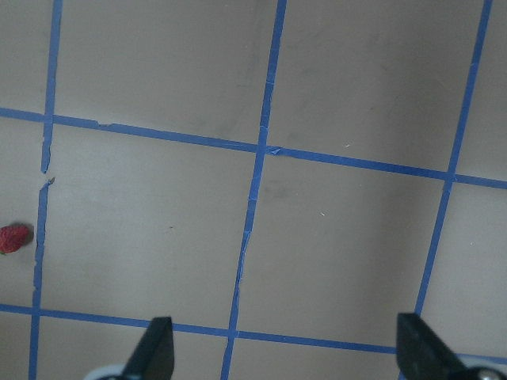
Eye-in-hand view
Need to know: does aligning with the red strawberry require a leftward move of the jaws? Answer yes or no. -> Yes
